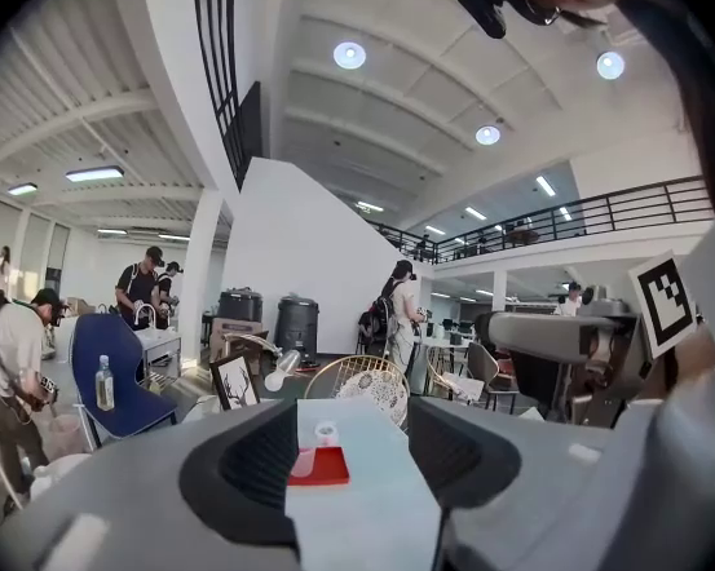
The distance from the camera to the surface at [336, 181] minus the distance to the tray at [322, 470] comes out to 5.83 m.
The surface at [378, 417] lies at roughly 0.55 m from the camera.
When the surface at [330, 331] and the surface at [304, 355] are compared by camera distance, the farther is the surface at [330, 331].
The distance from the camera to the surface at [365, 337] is 3.27 m.
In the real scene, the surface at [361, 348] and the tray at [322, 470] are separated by 3.16 m, point to point.
